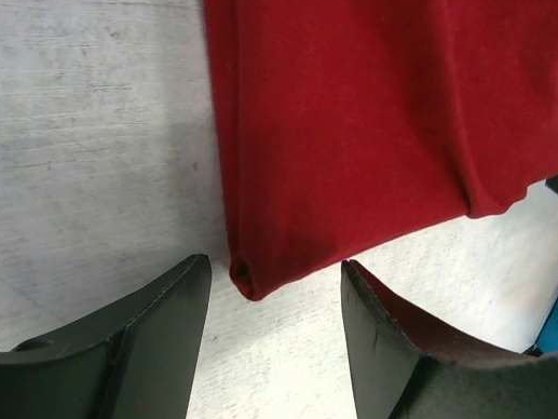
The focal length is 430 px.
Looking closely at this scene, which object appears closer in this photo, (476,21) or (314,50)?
(314,50)

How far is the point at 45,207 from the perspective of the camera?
11.4 centimetres

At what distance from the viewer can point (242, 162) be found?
0.438 feet

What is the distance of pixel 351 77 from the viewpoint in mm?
142

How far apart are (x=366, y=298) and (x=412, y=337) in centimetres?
2.4

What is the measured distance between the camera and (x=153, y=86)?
11.8cm

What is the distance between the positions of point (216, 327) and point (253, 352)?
0.028m

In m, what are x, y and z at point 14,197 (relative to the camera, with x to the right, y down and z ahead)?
(-0.068, -0.003, 0.109)

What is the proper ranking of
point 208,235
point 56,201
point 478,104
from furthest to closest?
point 478,104 > point 208,235 > point 56,201

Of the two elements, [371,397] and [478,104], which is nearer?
[371,397]

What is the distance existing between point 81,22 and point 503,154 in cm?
17.3

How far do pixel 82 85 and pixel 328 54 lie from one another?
0.236ft

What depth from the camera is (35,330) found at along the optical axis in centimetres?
12.6

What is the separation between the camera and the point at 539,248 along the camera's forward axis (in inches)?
13.80

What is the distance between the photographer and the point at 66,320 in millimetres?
130

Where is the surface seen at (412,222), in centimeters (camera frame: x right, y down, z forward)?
(5.6, 0.6, 17.7)

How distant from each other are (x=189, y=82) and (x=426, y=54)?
0.082 metres

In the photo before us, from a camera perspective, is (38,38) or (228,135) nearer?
(38,38)

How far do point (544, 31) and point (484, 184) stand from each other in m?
0.066

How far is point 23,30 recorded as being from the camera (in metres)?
0.097

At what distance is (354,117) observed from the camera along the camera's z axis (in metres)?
0.147

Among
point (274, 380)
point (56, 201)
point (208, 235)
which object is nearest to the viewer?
point (56, 201)

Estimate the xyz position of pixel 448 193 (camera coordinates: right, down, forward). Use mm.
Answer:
(72, -7, 180)
